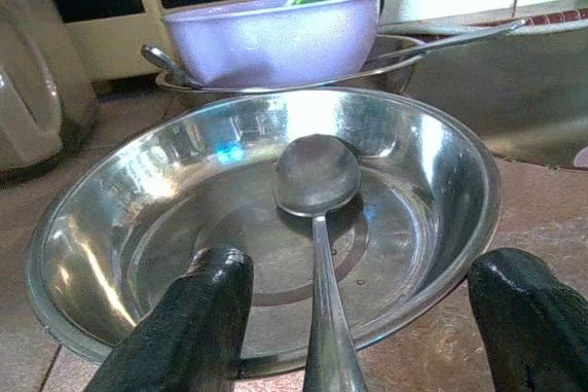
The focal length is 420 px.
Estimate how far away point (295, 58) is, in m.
0.226
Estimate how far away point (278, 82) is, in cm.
23.2
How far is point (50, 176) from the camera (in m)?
0.261
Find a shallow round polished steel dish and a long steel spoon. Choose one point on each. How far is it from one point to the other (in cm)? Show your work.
Shallow round polished steel dish: at (432, 196), depth ~ 17.0 cm
Long steel spoon: at (318, 207), depth ~ 17.2 cm
Offset across the image ~ 4.7 cm
Depth offset = 17.2 - 17.0 = 0.2 cm
Distance = sqrt(offset across the image**2 + depth offset**2) = sqrt(4.7**2 + 0.2**2) = 4.7 cm
